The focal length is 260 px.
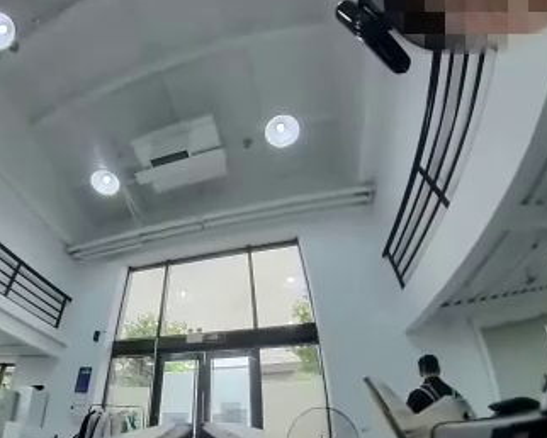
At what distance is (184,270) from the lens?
4667mm

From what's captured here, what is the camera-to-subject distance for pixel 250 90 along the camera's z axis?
4555 mm

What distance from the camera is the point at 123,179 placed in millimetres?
4763

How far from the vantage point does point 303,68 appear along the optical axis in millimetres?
4466

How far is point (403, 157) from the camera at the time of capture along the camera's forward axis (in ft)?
12.56

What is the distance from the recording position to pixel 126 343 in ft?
11.37

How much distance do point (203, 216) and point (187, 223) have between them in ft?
1.03

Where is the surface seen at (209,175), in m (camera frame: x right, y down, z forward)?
(-1.081, -0.789, 4.527)

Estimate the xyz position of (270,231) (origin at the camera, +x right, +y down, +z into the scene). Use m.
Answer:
(-0.042, 0.228, 4.829)

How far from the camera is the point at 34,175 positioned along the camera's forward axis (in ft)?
12.31

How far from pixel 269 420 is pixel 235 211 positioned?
3.40 metres

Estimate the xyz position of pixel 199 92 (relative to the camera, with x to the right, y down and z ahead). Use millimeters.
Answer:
(-1161, -2274, 4397)

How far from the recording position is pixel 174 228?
180.73 inches

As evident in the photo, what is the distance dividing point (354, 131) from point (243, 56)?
217.3cm

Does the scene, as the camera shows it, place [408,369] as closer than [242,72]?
Yes

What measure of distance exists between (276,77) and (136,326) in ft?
16.49

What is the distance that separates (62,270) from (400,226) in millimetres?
6216

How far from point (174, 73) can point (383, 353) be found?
17.595ft

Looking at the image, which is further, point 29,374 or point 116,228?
point 116,228

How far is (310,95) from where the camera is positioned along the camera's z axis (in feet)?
15.63
